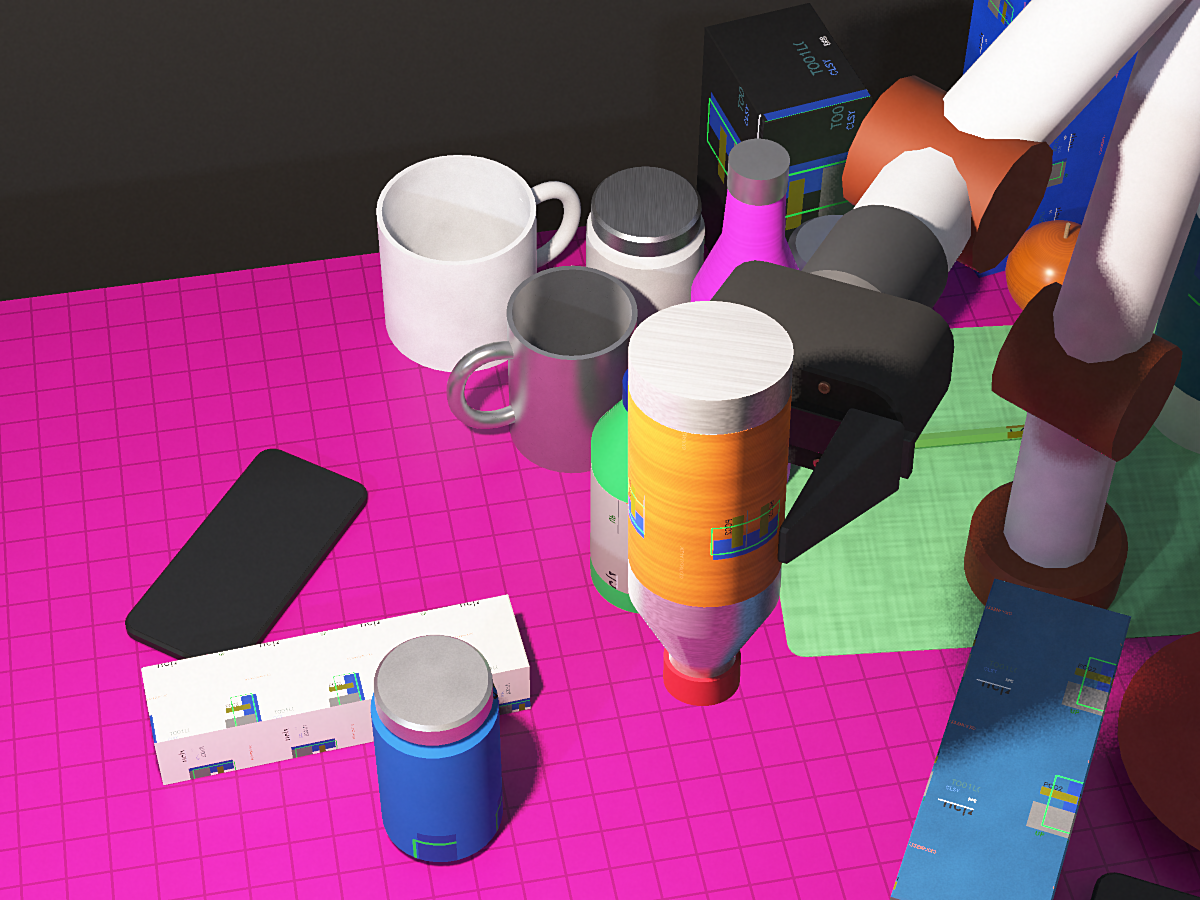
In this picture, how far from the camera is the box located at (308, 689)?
about 1.25 metres
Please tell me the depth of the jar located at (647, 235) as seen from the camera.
about 1.38 metres
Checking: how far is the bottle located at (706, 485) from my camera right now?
about 0.88 metres
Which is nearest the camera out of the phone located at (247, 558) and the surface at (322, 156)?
the phone located at (247, 558)
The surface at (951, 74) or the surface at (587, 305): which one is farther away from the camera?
the surface at (951, 74)
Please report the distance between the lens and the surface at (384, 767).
about 1.18 metres
